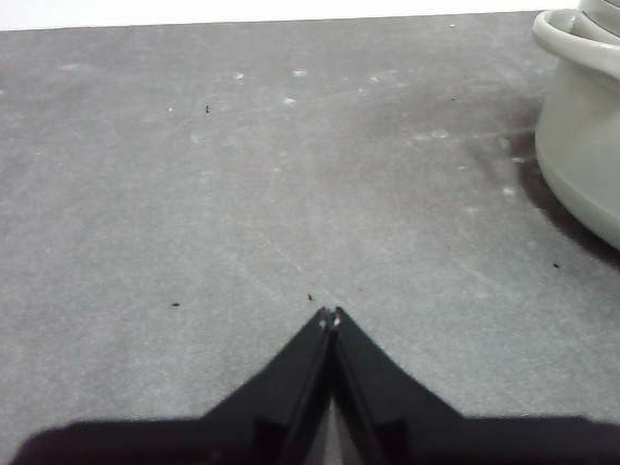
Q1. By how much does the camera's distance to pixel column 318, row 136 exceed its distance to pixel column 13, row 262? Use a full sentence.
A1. The depth of pixel column 318, row 136 minus the depth of pixel column 13, row 262 comes out to 11.8 cm.

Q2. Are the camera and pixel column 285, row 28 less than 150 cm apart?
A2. yes

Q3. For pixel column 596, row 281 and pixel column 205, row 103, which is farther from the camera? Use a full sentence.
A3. Depth comparison of pixel column 596, row 281 and pixel column 205, row 103: the farther is pixel column 205, row 103.

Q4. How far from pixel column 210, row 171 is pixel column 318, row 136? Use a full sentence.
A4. The Euclidean distance from pixel column 318, row 136 to pixel column 210, row 171 measures 9.8 cm.

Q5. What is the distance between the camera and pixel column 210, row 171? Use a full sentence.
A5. The camera sees pixel column 210, row 171 at a depth of 37.3 cm.

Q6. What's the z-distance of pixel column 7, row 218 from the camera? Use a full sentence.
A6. In this image, the depth of pixel column 7, row 218 is roughly 32.9 cm.

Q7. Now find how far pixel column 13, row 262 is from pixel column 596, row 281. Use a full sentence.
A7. The distance separating pixel column 596, row 281 and pixel column 13, row 262 is roughly 33.6 cm.

